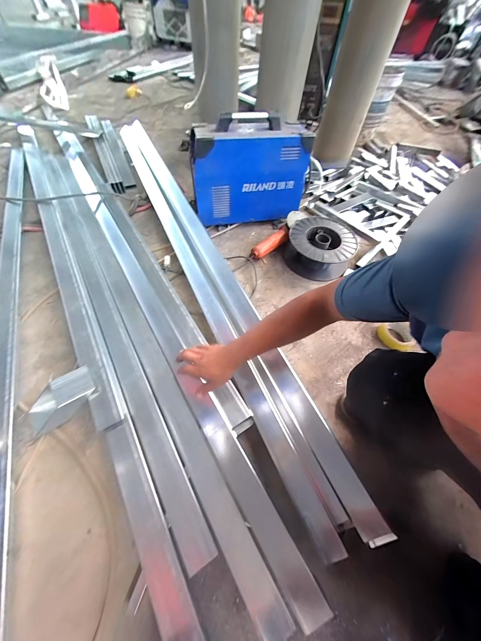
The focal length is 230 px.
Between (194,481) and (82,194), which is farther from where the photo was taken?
(82,194)

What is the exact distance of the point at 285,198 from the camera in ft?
3.368

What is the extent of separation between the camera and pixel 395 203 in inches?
46.46

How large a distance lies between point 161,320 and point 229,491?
49.2cm

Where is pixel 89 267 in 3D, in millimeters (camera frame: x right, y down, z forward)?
(-565, -197, 856)

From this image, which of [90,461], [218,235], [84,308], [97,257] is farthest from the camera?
[218,235]

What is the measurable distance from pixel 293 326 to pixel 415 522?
0.490 metres

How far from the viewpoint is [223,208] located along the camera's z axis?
0.990 meters

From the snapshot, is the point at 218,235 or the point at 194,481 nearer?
the point at 194,481

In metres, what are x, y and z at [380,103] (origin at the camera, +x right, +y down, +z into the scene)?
(1.010, -1.567, 1.652)

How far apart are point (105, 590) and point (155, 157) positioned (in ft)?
5.428

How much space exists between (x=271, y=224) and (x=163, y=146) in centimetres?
109.9

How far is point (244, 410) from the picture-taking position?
58.4cm

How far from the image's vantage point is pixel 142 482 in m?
0.497

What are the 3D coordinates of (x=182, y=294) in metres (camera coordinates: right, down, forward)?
(-0.210, -0.095, 0.837)

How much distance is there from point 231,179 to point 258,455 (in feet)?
3.155

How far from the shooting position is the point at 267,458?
0.565 meters

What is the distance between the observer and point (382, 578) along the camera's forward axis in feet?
1.398

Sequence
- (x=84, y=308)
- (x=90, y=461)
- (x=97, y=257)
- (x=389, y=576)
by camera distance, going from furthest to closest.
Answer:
(x=97, y=257)
(x=84, y=308)
(x=90, y=461)
(x=389, y=576)

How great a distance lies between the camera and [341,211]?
1151 mm

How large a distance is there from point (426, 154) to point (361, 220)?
115.7 cm

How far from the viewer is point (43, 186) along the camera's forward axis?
1158mm

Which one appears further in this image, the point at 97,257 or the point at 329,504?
the point at 97,257
